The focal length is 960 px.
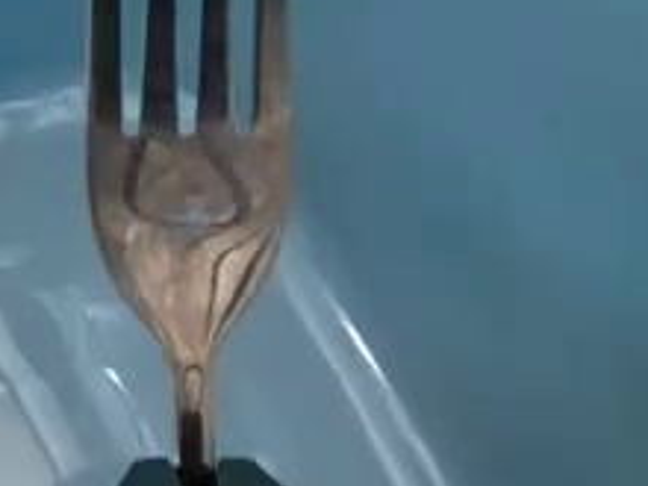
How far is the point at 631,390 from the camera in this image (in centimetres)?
18.3

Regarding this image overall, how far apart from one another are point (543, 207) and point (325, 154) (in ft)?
0.20

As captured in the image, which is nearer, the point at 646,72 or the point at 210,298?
the point at 210,298

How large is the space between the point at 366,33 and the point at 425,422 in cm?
8.5

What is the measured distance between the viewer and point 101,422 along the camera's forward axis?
0.21 metres

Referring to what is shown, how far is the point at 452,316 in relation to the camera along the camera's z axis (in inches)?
8.45

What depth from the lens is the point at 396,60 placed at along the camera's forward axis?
0.21 m

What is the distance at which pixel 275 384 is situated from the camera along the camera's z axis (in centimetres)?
22.2

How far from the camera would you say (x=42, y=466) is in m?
0.20

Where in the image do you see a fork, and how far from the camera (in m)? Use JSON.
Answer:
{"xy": [178, 151], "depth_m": 0.104}

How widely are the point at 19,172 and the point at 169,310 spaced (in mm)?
153

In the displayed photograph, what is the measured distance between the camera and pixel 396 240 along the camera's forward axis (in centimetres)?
22.3

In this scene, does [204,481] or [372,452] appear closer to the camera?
[204,481]

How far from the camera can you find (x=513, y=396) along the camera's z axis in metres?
0.21

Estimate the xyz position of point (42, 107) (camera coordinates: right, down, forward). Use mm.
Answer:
(-73, -36, 247)

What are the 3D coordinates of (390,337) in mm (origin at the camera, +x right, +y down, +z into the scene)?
(14, 22, 227)

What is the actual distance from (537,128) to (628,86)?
0.065 feet

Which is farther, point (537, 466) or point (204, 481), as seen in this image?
point (537, 466)
